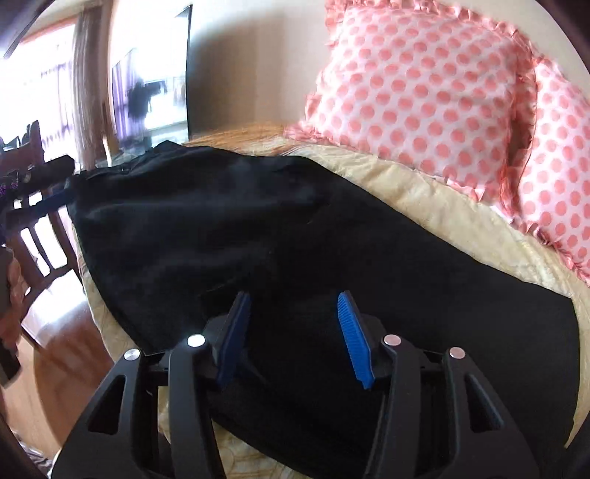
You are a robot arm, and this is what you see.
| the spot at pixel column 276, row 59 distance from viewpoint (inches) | 23.2 |
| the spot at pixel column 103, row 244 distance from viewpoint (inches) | 6.3 |
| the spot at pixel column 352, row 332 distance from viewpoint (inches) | 3.5 |
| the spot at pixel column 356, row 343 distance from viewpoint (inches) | 3.2 |
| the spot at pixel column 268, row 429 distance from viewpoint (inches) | 3.2 |
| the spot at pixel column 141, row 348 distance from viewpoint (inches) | 4.2 |
